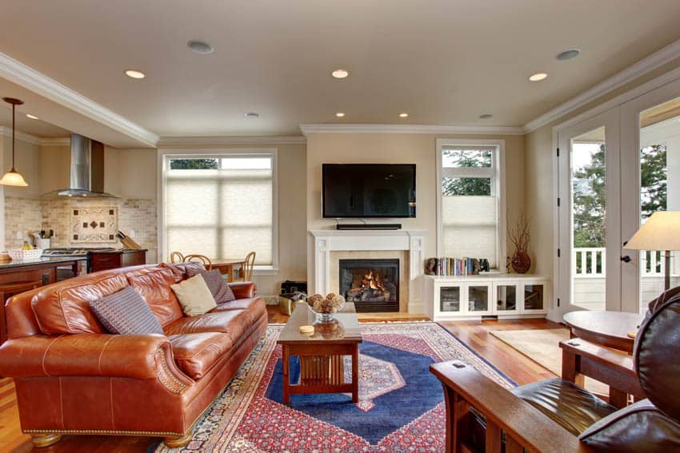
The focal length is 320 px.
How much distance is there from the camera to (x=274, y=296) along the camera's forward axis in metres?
5.25

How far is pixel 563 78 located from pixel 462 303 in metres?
2.79

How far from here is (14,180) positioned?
369 centimetres

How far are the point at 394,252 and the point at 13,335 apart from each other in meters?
3.86

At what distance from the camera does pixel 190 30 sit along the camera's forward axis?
2.38 metres

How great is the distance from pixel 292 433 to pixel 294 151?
4211 mm

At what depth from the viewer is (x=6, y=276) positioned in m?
2.79

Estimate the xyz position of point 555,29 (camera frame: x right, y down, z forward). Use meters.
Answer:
(1.60, -1.46, 2.39)

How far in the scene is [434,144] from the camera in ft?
15.5

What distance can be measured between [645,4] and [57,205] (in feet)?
24.6

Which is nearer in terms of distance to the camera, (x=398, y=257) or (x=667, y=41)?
(x=667, y=41)

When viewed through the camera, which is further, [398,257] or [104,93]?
[398,257]

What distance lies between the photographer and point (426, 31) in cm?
241

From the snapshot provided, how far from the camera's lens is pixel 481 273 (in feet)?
15.2

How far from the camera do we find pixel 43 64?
2855mm

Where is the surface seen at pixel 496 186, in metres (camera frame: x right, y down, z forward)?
(2.35, -0.60, 4.84)

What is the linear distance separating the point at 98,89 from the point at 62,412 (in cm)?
315

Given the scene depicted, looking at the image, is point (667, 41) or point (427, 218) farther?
point (427, 218)

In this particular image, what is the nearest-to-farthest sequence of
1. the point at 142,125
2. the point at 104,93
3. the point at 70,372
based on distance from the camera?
1. the point at 70,372
2. the point at 104,93
3. the point at 142,125

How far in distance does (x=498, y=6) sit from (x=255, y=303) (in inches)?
123

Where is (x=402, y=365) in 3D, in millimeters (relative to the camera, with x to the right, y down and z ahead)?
(528, 1185, 2744)

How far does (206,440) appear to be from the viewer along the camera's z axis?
1.78 m

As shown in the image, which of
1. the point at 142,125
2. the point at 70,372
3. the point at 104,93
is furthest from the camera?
the point at 142,125
